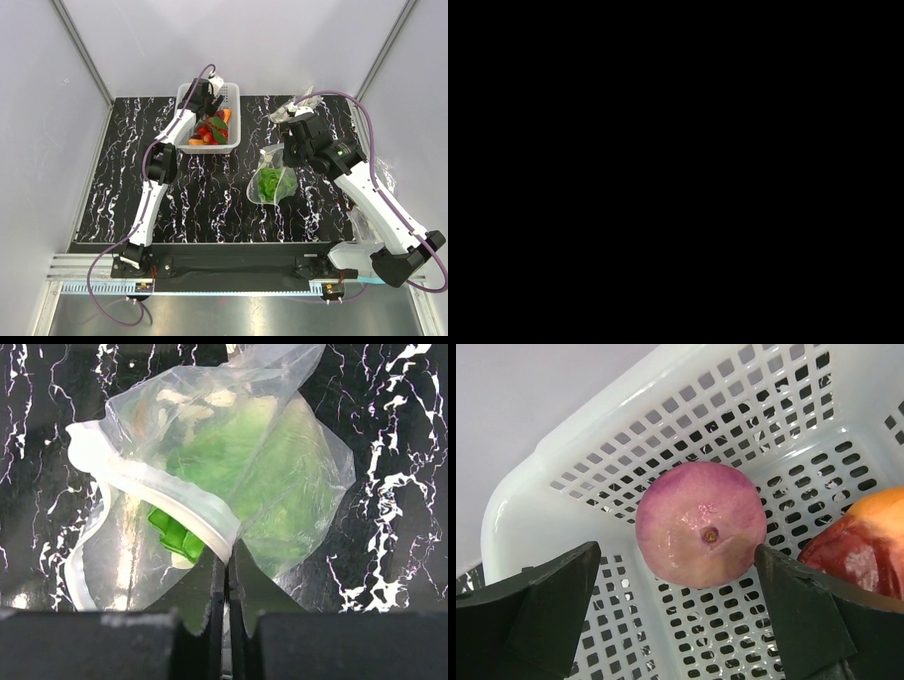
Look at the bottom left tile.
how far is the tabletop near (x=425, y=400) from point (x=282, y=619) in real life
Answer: It comes to 40.4 centimeters.
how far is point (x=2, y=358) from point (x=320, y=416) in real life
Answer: It comes to 34.8 centimeters.
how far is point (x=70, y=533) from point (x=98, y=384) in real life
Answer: It comes to 16.6 centimeters.
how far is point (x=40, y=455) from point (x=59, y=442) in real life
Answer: It comes to 2.8 centimeters.
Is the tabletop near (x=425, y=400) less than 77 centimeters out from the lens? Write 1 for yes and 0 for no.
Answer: 1
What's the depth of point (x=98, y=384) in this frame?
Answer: 40.8 centimeters, roughly.
